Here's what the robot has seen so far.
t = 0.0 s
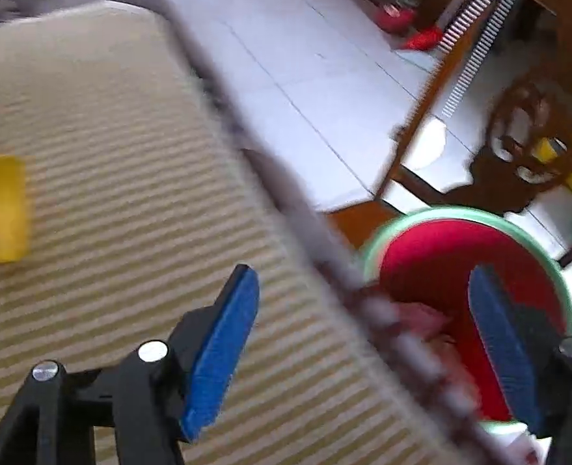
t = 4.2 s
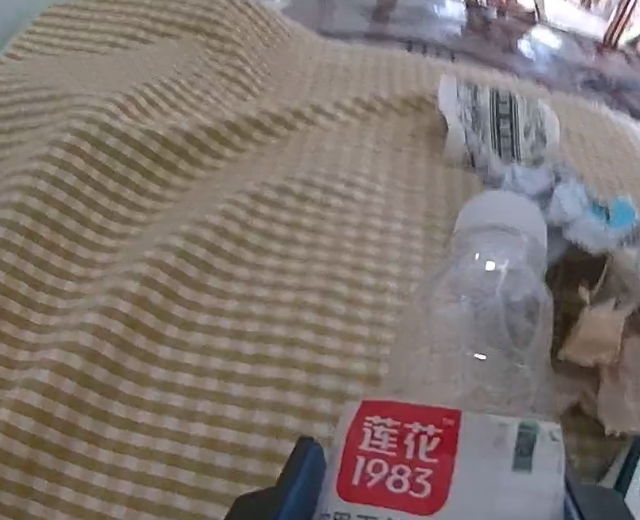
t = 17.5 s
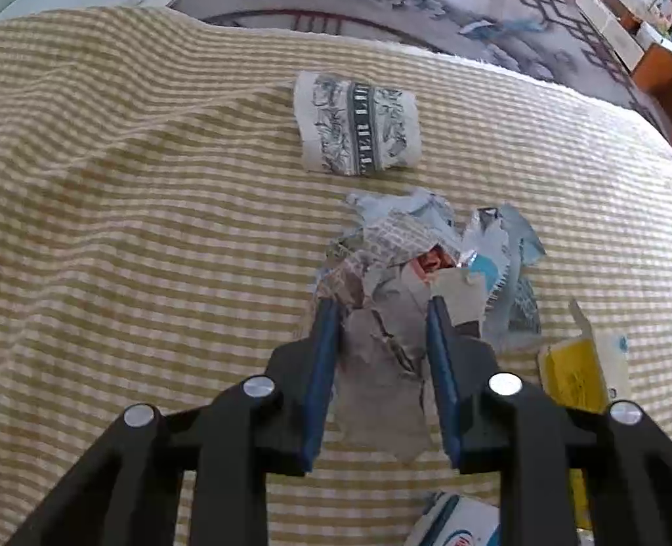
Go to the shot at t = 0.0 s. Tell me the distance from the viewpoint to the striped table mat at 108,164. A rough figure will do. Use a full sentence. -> The distance from the camera to the striped table mat at 108,164 is 26 centimetres.
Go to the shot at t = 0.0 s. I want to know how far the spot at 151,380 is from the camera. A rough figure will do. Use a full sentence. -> The depth at the spot at 151,380 is 7 centimetres.
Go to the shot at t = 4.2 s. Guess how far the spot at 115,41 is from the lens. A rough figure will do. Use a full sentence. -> The distance between the camera and the spot at 115,41 comes out to 33 centimetres.
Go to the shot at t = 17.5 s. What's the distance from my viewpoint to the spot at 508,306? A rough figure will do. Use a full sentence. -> The depth at the spot at 508,306 is 20 centimetres.
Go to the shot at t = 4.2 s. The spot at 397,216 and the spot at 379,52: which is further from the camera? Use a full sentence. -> Looking at the spot at 397,216 and the spot at 379,52, the one further back is the spot at 379,52.
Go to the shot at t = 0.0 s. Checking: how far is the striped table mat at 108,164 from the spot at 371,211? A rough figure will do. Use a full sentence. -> The distance of the striped table mat at 108,164 from the spot at 371,211 is about 55 centimetres.
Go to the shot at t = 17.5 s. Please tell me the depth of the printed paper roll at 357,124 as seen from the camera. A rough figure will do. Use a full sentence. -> The camera sees the printed paper roll at 357,124 at a depth of 24 centimetres.
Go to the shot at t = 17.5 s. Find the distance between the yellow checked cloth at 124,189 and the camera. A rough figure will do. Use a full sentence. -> The photo places the yellow checked cloth at 124,189 at a depth of 23 centimetres.
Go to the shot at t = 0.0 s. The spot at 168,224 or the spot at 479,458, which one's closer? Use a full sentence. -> Of the spot at 479,458 and the spot at 168,224, the shallower in depth is the spot at 479,458.
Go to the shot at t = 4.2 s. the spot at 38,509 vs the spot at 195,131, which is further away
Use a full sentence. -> Between the spot at 38,509 and the spot at 195,131, the greater distance from the camera belongs to the spot at 195,131.
